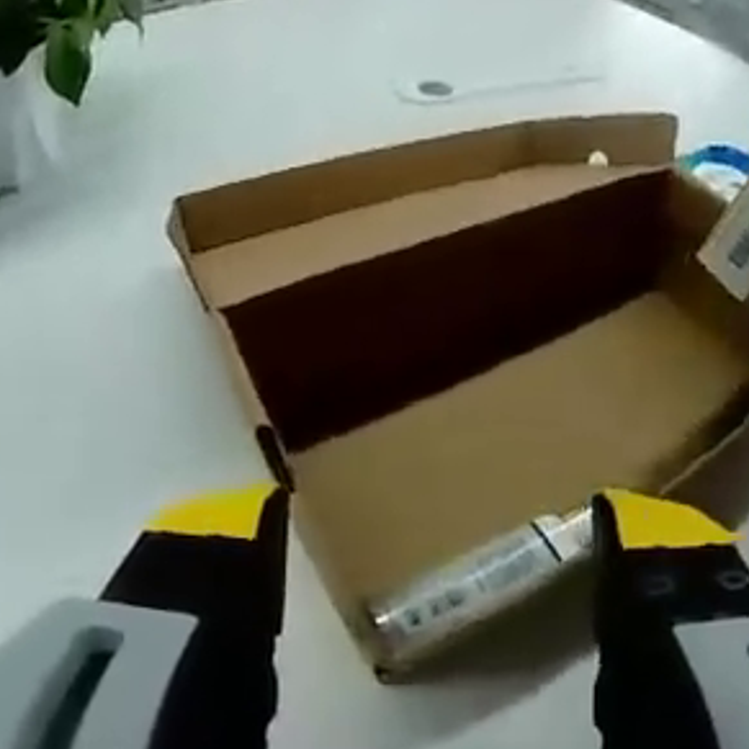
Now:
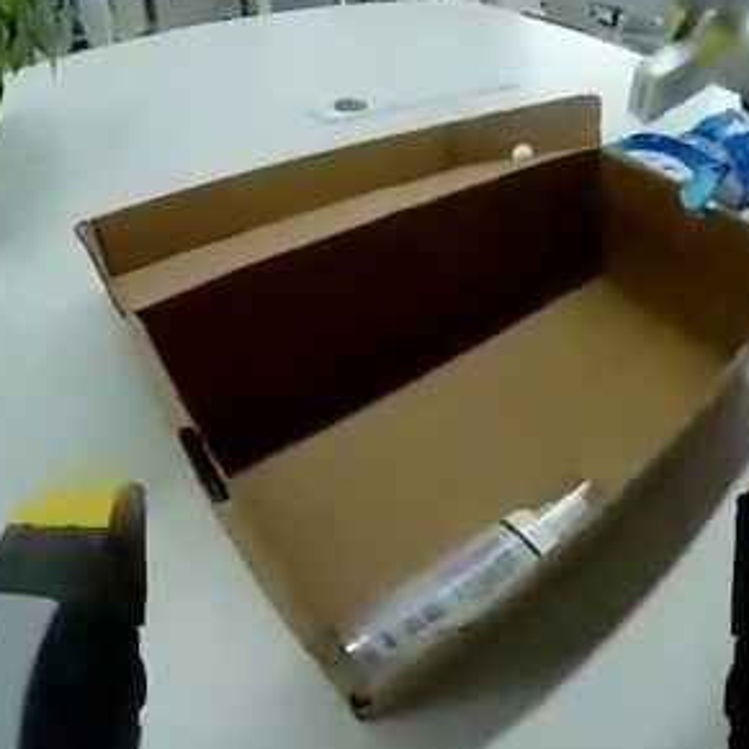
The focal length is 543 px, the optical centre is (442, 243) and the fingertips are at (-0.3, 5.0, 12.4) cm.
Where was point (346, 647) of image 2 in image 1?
[377, 619]
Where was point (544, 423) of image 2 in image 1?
[585, 432]
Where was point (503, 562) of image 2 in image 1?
[525, 560]
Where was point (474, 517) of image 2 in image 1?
[507, 515]
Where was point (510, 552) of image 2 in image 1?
[533, 551]
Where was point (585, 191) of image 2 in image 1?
[653, 209]
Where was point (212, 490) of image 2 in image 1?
[280, 480]
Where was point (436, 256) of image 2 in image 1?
[506, 263]
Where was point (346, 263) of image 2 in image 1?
[421, 269]
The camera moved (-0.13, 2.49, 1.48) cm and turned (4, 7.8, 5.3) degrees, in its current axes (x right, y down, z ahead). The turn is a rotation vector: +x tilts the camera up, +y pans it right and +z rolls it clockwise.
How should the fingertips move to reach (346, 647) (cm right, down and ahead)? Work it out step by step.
Match in image 1: (377, 619)
Lens distortion: noticeable, but triangulation still works here
Without the rotation = (377, 619) rotated by (-4, -7.8, -5.3) degrees = (335, 696)
Parallax in y = 696 - 647 = 49 px
Pixels from centre = 696 - 243 = 453 px
Depth = (focal length × move down - pixels from centre × move ahead) / parallax = (543 × 2.49 - 453 × 1.48) / 49 = (1352.07 - 670.44) / 49 = 681.63 / 49 = 13.9 cm
Right of the camera ≈ -3.1 cm
Down from the camera ≈ 13.1 cm
From the fingertips = (right, down, depth) - fingertips = (-3.1, 13.1, 13.9) - (-0.3, 5.0, 12.4) = (-2.8, 8.1, 1.5) cm
Between the fingers? no
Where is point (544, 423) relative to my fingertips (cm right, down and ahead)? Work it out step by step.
Match in image 1: (585, 432)
Lens distortion: too large to triangulate
Depth ≈ 26.2 cm
Right of the camera ≈ 5.2 cm
Down from the camera ≈ 9.1 cm
From the fingertips = (right, down, depth) - fingertips = (5.2, 9.1, 26.2) - (-0.3, 5.0, 12.4) = (5.5, 4.1, 13.8) cm
Between the fingers? no
